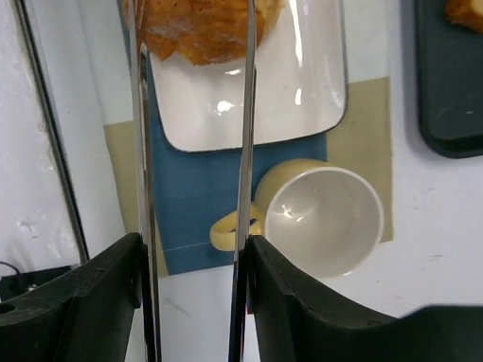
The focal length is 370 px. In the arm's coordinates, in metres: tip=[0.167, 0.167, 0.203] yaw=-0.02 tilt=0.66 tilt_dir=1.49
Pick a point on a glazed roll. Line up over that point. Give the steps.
Glazed roll: pixel (201, 8)
Going straight down, the gripper lands at: (195, 171)
Error right in the picture ≈ 0.005 m
Error up in the picture ≈ 0.119 m
Picture right, in the arm's axes = (cos(yaw), sin(yaw)) = (cos(-0.02), sin(-0.02)) = (1.000, -0.020)
Picture up, in the arm's axes = (-sin(yaw), cos(yaw)) = (0.020, 1.000)
Move = error right × picture right + error up × picture up = 0.005 × (1.000, -0.020) + 0.119 × (0.020, 1.000) = (0.007, 0.119) m
Target = tip + move = (0.167, 0.167) + (0.007, 0.119) = (0.174, 0.286) m
Length of the move = √(0.007² + 0.119²) = 0.119 m
Lined up before moving (within 0.02 m)? 0.119 ≥ 0.02, so no
